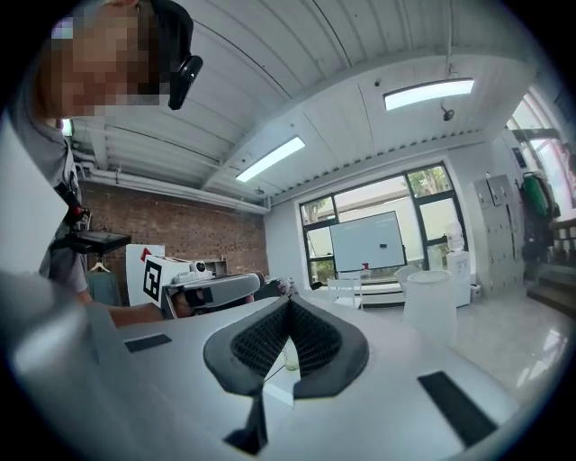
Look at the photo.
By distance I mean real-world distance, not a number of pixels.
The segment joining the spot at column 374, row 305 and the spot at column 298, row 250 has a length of 2.06 m.
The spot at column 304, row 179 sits 2.99 m from the camera.
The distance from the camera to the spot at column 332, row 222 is 3.10 m.
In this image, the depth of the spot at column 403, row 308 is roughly 1.80 m.
